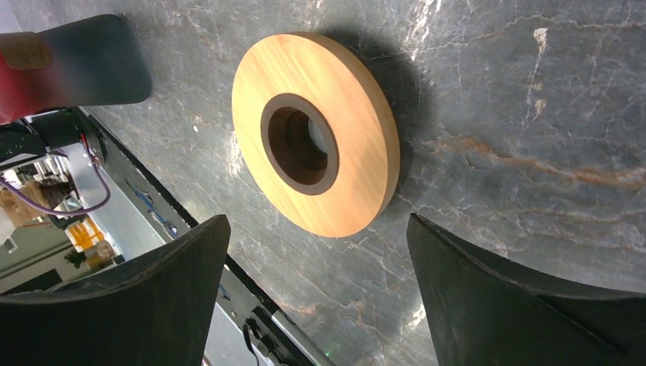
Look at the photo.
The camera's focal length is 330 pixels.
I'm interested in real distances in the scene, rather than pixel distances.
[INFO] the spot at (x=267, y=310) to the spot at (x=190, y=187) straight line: 17.5 cm
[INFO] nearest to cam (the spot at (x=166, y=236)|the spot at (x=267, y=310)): The spot at (x=267, y=310)
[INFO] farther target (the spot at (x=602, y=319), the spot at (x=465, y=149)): The spot at (x=465, y=149)
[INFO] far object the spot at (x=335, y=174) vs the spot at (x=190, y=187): The spot at (x=190, y=187)
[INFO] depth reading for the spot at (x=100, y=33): 31.2 cm
